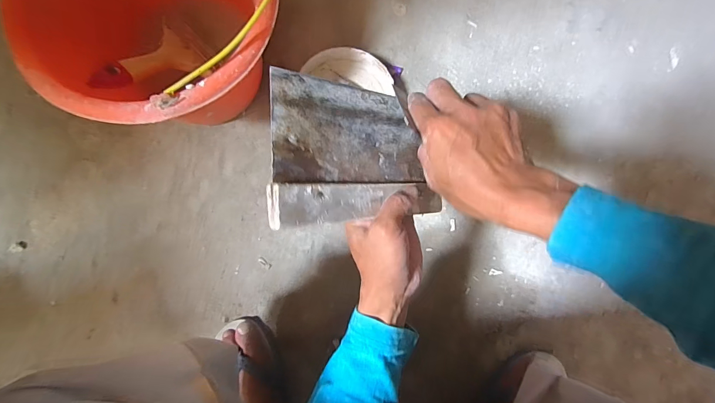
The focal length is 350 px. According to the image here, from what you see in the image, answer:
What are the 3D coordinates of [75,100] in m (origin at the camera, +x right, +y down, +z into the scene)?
(-0.301, -0.107, 0.376)

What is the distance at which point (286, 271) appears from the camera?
0.568 m

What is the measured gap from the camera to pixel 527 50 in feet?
1.876

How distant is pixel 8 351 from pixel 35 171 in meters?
0.308

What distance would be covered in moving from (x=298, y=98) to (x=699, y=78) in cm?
69.2

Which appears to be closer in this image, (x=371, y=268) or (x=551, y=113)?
(x=371, y=268)

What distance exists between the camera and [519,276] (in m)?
0.561

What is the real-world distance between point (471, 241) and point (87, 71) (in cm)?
58.1

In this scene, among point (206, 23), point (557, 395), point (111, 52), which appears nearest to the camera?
point (557, 395)

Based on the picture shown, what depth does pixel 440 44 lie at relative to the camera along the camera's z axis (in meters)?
0.576

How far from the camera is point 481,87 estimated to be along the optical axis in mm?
568

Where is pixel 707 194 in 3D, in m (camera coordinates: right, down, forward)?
(0.556, -0.011, 0.561)

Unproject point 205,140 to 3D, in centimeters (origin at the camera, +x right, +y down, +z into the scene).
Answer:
(-24.6, -9.9, 57.2)

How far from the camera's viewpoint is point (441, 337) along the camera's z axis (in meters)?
0.580

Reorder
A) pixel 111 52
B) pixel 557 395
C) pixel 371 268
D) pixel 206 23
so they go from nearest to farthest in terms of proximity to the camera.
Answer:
pixel 371 268, pixel 557 395, pixel 111 52, pixel 206 23

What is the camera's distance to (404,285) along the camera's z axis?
31.0cm

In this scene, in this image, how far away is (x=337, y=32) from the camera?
1.901 feet

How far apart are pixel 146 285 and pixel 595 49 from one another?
0.820m

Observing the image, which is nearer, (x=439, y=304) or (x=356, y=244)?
(x=356, y=244)

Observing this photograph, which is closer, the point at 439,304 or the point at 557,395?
the point at 557,395

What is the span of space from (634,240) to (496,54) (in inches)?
17.46

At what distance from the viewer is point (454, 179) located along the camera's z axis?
10.79 inches

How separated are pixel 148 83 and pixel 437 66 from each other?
1.400 feet
